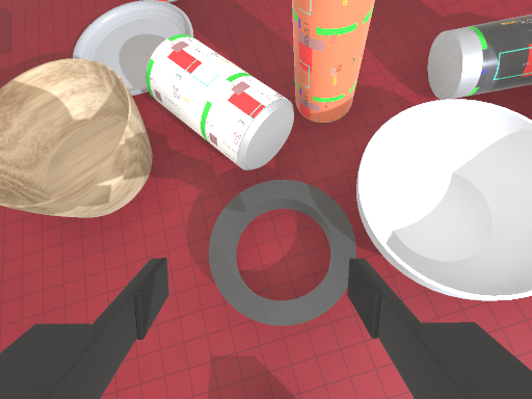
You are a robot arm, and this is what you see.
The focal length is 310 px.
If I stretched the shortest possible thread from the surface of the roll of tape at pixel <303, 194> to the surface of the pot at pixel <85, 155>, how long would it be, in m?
about 0.08 metres
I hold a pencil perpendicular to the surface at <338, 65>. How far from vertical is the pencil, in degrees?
about 90 deg
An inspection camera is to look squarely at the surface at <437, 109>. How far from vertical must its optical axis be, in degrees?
about 86 deg
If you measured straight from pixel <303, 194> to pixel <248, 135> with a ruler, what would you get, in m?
about 0.06 metres
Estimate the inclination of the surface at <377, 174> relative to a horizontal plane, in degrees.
about 48 deg
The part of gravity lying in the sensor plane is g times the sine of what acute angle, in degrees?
about 22 deg
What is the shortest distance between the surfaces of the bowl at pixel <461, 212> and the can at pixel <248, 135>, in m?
about 0.07 metres
